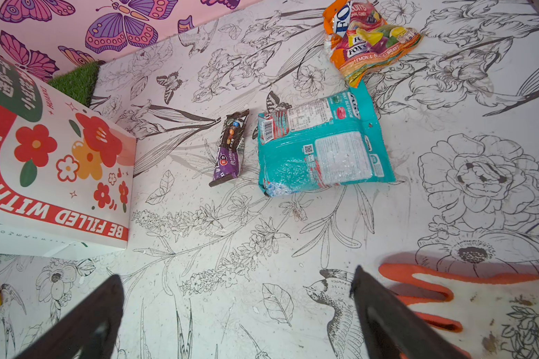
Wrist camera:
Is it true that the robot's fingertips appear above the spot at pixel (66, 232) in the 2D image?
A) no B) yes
A) no
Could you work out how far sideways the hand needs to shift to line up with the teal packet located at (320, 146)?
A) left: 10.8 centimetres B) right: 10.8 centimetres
B) right: 10.8 centimetres
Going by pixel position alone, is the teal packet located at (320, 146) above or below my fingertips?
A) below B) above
B) above
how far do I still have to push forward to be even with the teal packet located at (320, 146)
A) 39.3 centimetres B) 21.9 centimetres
B) 21.9 centimetres
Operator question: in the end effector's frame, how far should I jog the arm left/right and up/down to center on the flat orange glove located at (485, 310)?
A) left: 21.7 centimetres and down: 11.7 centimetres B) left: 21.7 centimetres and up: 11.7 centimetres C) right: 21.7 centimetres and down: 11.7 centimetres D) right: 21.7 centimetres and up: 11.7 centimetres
C) right: 21.7 centimetres and down: 11.7 centimetres
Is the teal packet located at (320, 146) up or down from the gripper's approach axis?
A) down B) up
A) down
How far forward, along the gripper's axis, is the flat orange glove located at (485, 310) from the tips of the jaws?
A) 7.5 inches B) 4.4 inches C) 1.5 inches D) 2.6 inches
D) 2.6 inches
